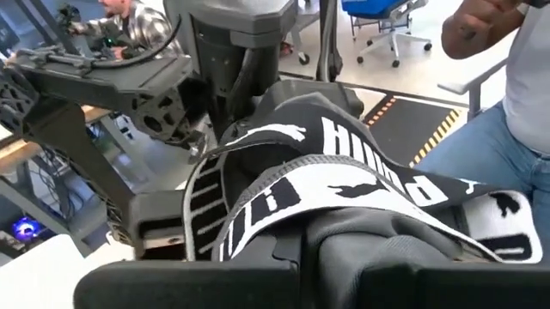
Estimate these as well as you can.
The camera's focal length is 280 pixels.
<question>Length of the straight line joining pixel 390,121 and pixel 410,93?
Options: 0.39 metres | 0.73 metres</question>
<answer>0.39 metres</answer>
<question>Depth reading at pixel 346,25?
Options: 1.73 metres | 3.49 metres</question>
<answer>3.49 metres</answer>
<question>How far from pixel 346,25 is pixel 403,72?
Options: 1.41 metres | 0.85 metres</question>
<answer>1.41 metres</answer>
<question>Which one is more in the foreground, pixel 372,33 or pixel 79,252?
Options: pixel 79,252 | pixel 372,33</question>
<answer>pixel 79,252</answer>
